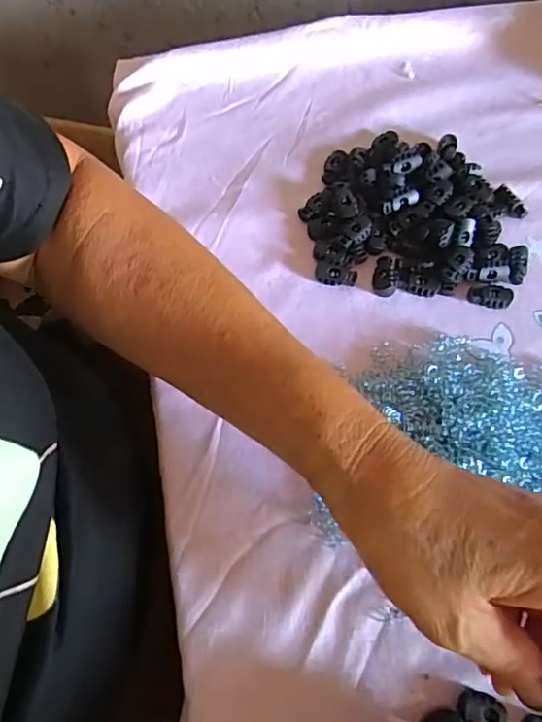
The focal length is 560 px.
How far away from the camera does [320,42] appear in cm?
45.8

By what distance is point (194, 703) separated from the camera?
280 mm

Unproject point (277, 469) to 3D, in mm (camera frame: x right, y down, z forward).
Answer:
(4, 64, 330)

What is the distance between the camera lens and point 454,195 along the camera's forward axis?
1.310 feet

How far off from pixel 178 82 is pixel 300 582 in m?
0.384

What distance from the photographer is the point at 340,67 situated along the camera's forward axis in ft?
1.533

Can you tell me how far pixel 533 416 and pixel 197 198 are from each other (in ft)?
0.892

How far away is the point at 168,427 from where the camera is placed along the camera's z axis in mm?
342

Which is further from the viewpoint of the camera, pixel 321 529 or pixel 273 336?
pixel 321 529

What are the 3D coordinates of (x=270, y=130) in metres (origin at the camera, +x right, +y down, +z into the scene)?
(0.000, -0.180, 0.440)

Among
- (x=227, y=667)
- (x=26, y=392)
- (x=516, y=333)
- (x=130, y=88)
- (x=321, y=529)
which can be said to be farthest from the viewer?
(x=130, y=88)

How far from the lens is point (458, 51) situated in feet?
1.572

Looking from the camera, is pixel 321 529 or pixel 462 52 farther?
pixel 462 52

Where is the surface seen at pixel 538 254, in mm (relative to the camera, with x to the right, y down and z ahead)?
(193, -77, 406)

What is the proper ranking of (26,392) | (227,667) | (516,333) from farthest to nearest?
(516,333) > (227,667) > (26,392)

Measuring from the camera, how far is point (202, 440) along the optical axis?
335mm

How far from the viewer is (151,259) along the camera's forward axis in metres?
0.272

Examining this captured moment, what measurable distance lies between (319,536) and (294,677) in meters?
0.071

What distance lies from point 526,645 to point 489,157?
352 millimetres

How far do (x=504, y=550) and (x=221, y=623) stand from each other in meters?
0.157

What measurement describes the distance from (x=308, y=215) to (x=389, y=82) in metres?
0.164

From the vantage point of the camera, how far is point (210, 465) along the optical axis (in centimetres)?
32.9
